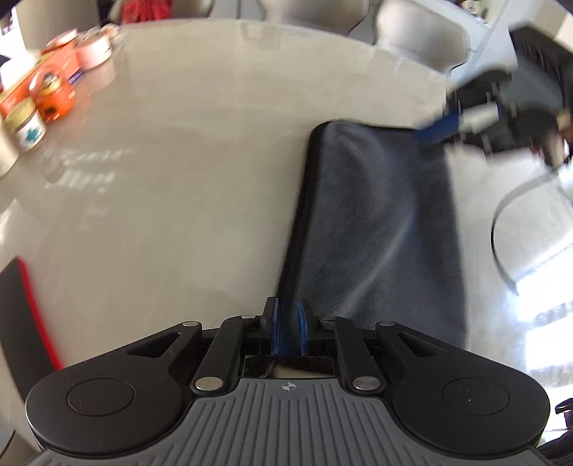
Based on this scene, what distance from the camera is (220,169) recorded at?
0.28 meters

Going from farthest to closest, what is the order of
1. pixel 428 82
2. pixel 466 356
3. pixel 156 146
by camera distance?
pixel 428 82 → pixel 156 146 → pixel 466 356

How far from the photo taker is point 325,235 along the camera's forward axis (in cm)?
24.3

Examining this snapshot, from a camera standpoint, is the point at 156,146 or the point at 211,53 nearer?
the point at 156,146

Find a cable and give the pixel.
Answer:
[493,236]

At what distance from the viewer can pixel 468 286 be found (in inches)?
10.33

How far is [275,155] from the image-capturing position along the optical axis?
300 millimetres

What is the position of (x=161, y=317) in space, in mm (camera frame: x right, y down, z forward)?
(-108, 62, 198)

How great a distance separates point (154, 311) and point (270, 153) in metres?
0.21

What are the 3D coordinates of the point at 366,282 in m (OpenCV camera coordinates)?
(0.068, 0.036, 0.228)

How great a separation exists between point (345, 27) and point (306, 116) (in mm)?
856

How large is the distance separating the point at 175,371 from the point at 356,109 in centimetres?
42.5

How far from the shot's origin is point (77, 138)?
0.28 m

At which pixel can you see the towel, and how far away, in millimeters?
[380, 229], 255 millimeters

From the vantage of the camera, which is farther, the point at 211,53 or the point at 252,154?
the point at 211,53

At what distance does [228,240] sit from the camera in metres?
0.24

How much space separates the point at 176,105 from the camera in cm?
32.4

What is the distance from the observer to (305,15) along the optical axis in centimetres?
80.4
